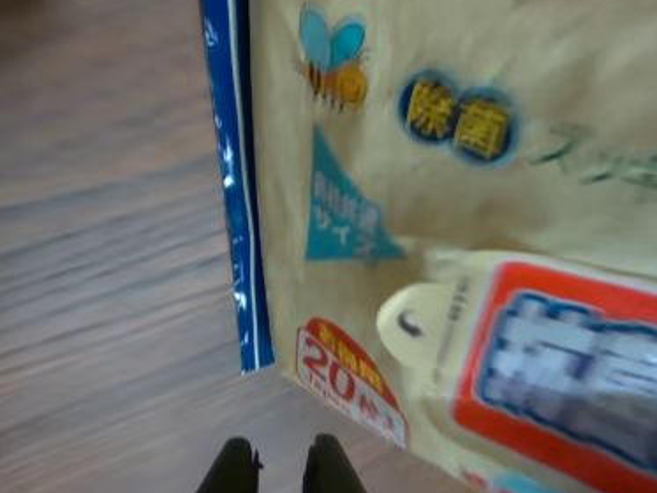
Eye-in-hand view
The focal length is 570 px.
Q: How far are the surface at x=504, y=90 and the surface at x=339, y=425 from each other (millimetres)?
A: 165 millimeters
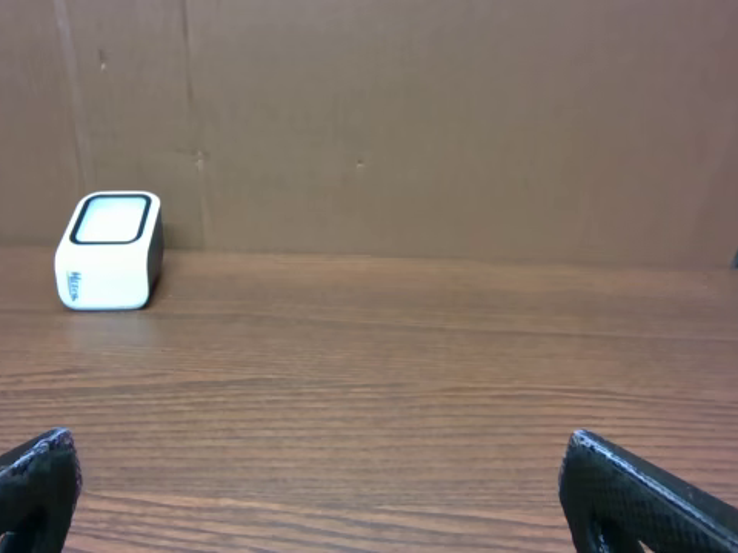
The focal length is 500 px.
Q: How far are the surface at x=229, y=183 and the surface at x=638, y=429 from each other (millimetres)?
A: 476 millimeters
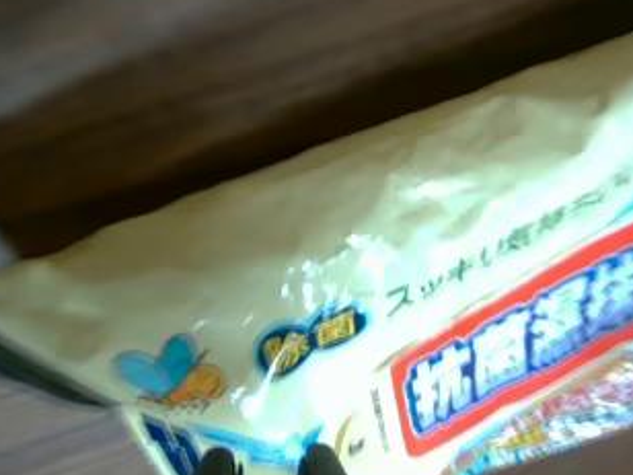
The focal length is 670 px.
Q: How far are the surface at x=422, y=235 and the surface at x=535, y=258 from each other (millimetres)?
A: 30 millimeters
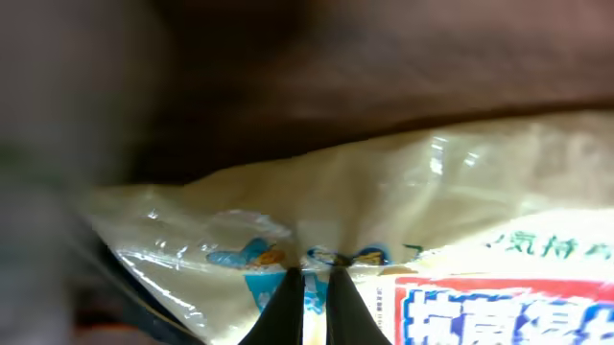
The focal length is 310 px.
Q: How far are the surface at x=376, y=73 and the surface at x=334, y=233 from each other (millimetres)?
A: 42 millimeters
